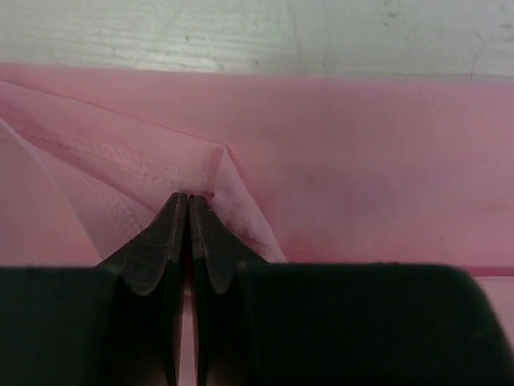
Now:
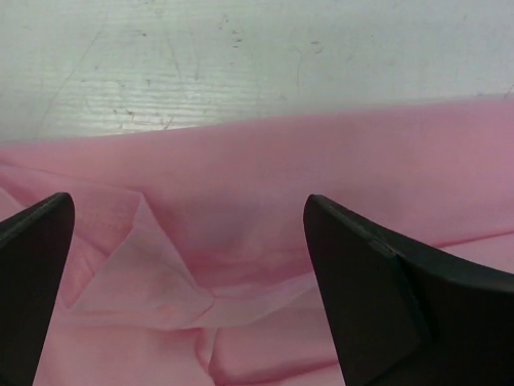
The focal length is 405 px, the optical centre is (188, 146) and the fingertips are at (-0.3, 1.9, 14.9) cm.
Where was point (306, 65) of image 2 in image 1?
[488, 57]
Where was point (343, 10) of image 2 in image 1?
out of view
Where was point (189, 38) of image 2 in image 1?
[320, 7]
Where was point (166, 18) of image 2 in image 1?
out of view
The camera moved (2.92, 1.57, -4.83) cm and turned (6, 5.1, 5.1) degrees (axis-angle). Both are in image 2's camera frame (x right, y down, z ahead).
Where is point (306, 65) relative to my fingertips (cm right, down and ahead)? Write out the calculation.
In image 1: (488, 57)
Lens distortion: small
Without the rotation = (488, 57) rotated by (-6, -5.1, -5.1) degrees = (424, 82)
Disparity in x = 424 - 306 = 118 px
Pixels from centre = 424 - 188 = 236 px
Depth = (focal length * move right - pixels from centre * move ahead) / disparity = (405 * 2.92 - 236 * (-4.83)) / 118 = (1182.6 - (-1139.88)) / 118 = 2322.48 / 118 = 19.7 cm
Right of the camera = (x - centre x) * depth / focal length = (306 - 188) * 19.7 / 405 = 5.7 cm
Down from the camera = (y - centre y) * depth / focal length = (65 - 146) * 19.7 / 405 = -3.9 cm
Offset = (right, down, depth) - fingertips = (5.7, -3.9, 19.7) - (-0.3, 1.9, 14.9) = (6.0, -5.8, 4.8) cm
If I closed now, would that point be between the fingertips? no
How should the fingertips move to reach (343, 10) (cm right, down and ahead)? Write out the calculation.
In image 1: out of view, so can't triangulate
Depth: about 19.2 cm
Right of the camera = (x - centre x) * depth / focal length = (343 - 188) * 19.2 / 405 = 7.3 cm
Down from the camera = (y - centre y) * depth / focal length = (10 - 146) * 19.2 / 405 = -6.4 cm
Offset = (right, down, depth) - fingertips = (7.3, -6.4, 19.2) - (-0.3, 1.9, 14.9) = (7.6, -8.3, 4.3) cm
If I closed now, would that point be between the fingertips? no
